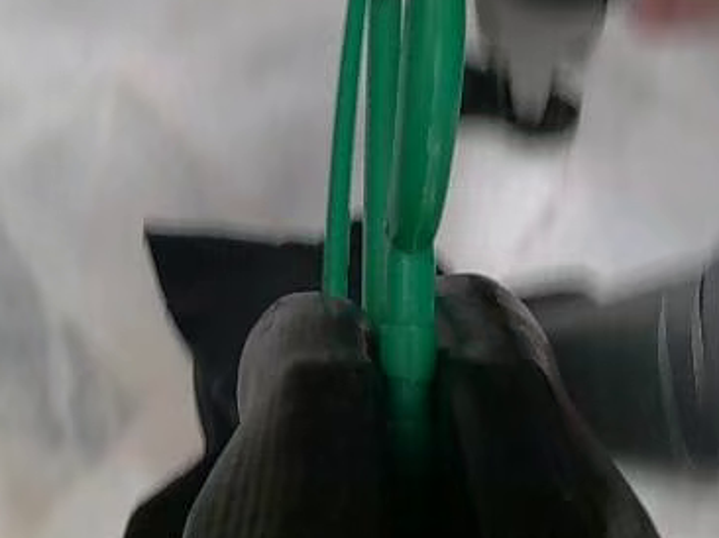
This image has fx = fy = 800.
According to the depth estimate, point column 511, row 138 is seventy-seven centimetres from the camera.
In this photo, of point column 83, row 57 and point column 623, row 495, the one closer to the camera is point column 623, row 495.
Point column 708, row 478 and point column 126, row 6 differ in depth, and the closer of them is point column 708, row 478.
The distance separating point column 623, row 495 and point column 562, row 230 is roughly seventy-four centimetres.
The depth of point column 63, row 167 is seventy-three centimetres.
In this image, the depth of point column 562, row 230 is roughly seventy-eight centimetres.
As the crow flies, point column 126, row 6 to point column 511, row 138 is thirty-nine centimetres.
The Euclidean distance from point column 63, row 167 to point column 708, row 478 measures sixty-five centimetres.
